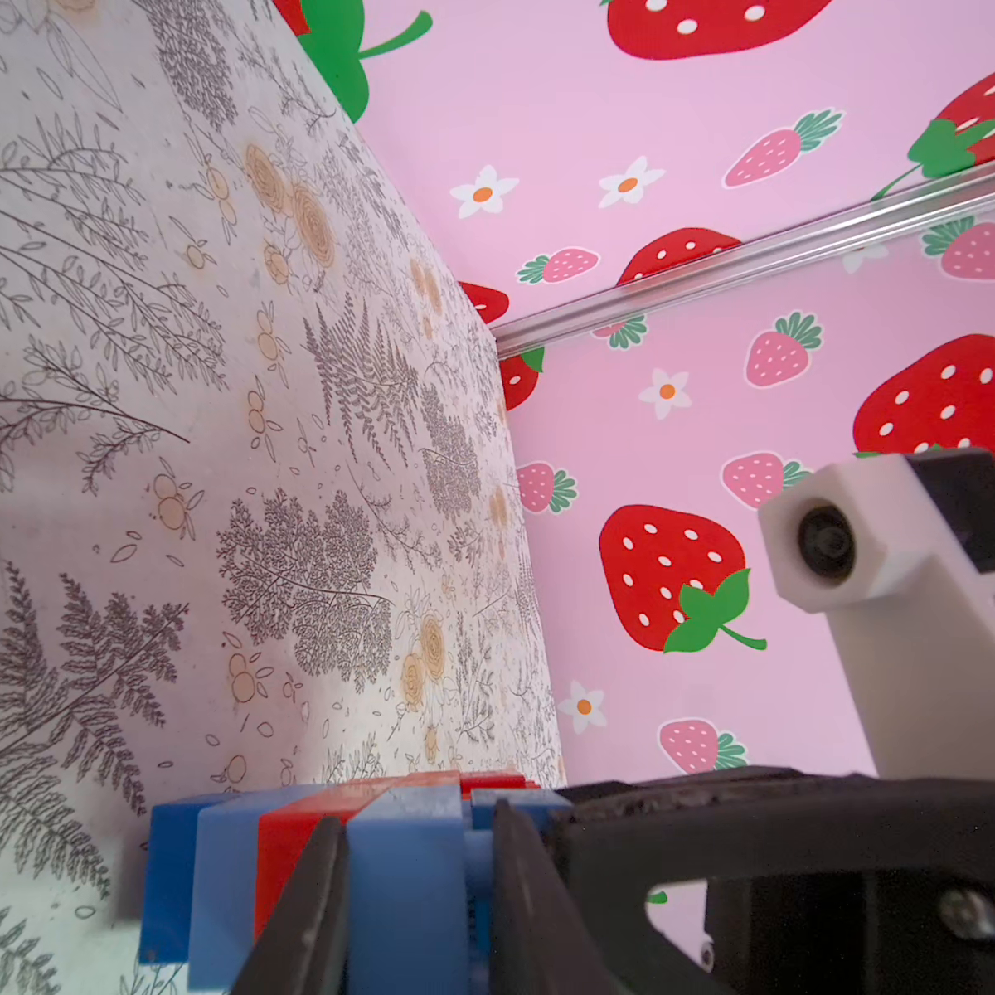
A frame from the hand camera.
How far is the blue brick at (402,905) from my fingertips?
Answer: 18 millimetres
